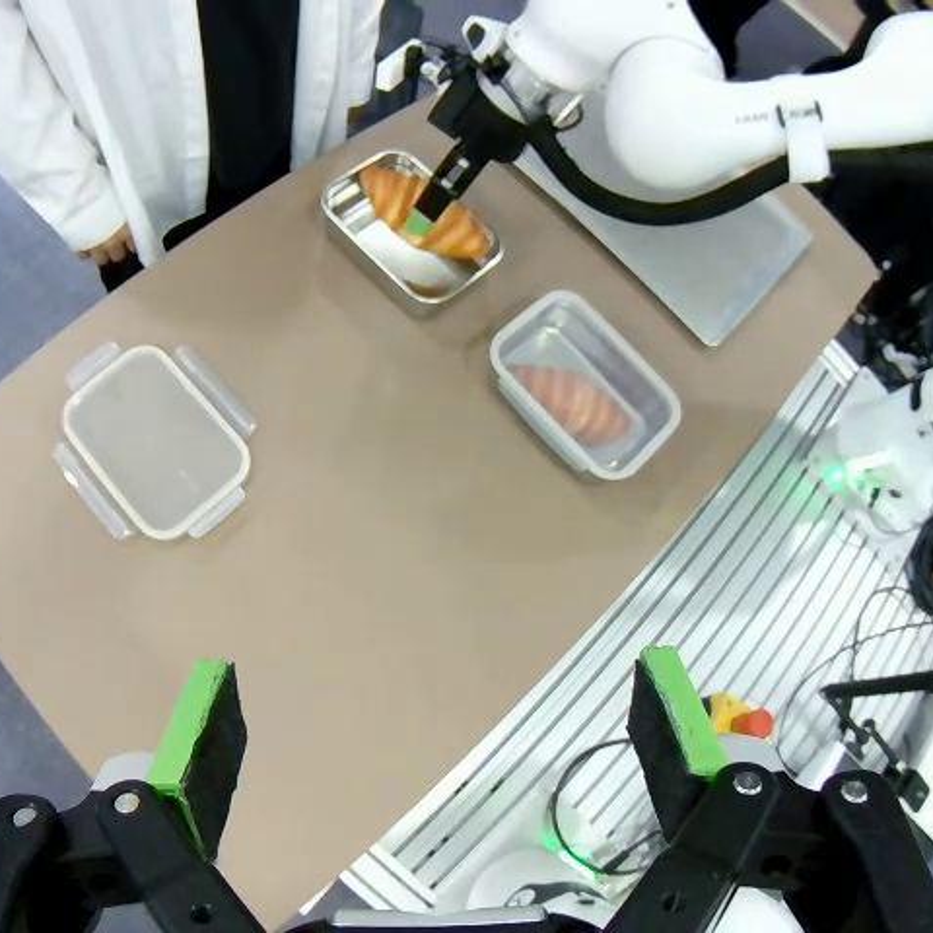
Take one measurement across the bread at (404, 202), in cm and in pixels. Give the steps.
True span ≈ 15.3 cm
Endpoints: (362, 173), (483, 256)
Apparent span = √((483 - 362)² + (256 - 173)²) = 147 px
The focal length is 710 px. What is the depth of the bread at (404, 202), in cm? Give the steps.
Depth = focal length × true span / apparent span = 710 × 15.3 / 147 = 73.9 cm
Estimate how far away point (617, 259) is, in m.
0.81
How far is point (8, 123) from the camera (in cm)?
53.0
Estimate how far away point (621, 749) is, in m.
0.78
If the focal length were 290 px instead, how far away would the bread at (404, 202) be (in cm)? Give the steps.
Depth = focal length × true span / apparent span = 290 × 15.3 / 147 = 30.2 cm
